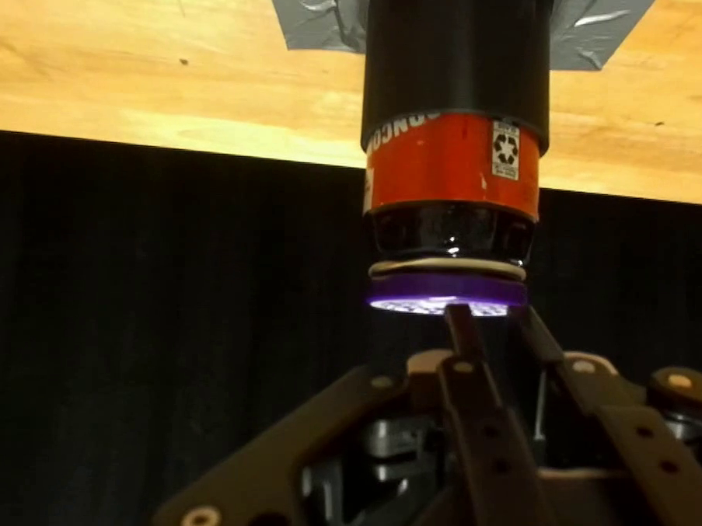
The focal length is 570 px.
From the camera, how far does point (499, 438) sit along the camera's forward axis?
94 mm

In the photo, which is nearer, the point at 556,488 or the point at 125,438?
the point at 556,488

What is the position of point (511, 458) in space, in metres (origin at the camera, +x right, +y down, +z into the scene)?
(0.025, 0.031, 0.088)

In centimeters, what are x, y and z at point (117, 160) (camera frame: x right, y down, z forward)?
(-25.7, -11.4, 65.0)

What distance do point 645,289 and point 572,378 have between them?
0.712 metres

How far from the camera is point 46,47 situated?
12.77 inches

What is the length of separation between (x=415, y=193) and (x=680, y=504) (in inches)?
5.64

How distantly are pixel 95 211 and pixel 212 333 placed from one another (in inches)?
7.25

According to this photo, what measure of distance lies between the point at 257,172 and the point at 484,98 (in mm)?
496

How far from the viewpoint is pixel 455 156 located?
20.4 centimetres

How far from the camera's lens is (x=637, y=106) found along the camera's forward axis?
343 mm

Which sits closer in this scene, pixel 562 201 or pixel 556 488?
pixel 556 488

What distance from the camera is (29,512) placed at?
612mm

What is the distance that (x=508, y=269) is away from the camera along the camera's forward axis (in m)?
0.210

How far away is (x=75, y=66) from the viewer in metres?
0.346

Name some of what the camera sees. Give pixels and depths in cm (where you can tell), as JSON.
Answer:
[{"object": "jar", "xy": [443, 168], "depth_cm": 20.3}, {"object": "rubber band", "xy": [446, 263]}]

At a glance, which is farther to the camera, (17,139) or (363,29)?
(17,139)

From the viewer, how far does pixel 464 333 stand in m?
0.143
